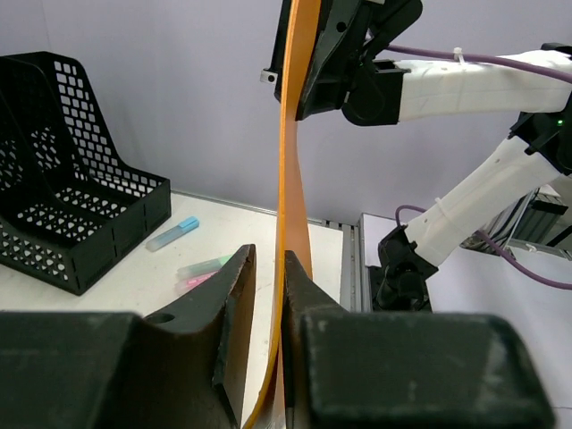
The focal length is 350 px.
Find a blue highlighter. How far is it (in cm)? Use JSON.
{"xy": [173, 234], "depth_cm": 67.5}
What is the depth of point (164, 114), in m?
0.787
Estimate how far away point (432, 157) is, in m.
0.752
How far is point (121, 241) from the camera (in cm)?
59.6
